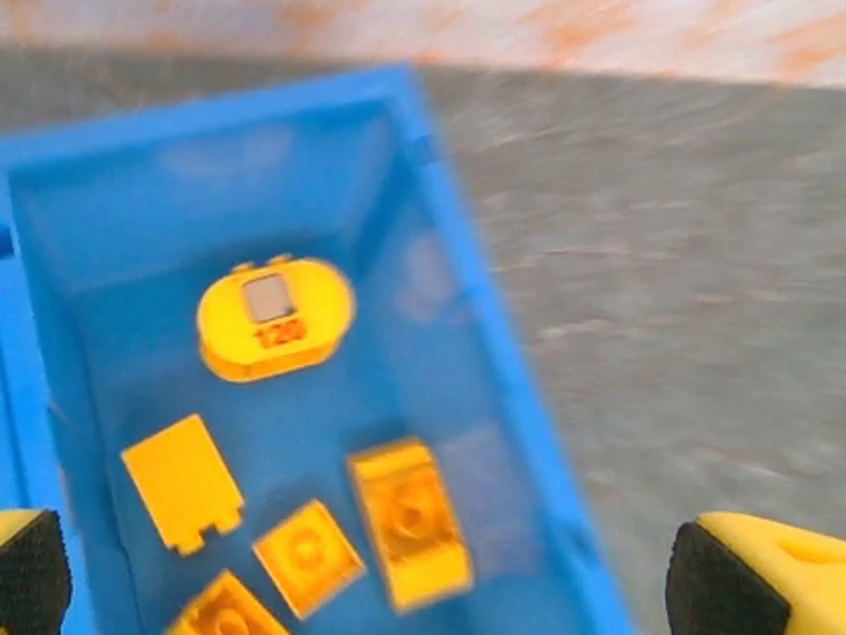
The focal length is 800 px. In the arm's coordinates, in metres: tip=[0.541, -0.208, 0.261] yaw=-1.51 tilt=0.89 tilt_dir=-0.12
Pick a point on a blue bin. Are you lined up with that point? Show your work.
Blue bin: pixel (187, 143)
Going straight down, the gripper lands at: (248, 592)
Error right in the image ≈ -0.034 m
Error up in the image ≈ 0.140 m
Image right, in the arm's axes = (cos(yaw), sin(yaw)) = (cos(-1.51), sin(-1.51)) = (0.061, -0.998)
Image up, in the arm's axes = (-sin(yaw), cos(yaw)) = (0.998, 0.061)
Move = error right * image right + error up * image up = -0.034 * (0.061, -0.998) + 0.140 * (0.998, 0.061) = (0.138, 0.042) m
New position = tip + move = (0.541, -0.208) + (0.138, 0.042) = (0.679, -0.166) m
Length of the move = sqrt(0.138^2 + 0.042^2) = 0.144 m
Lined up (within 0.02 m)? 0.144 >= 0.02, so no
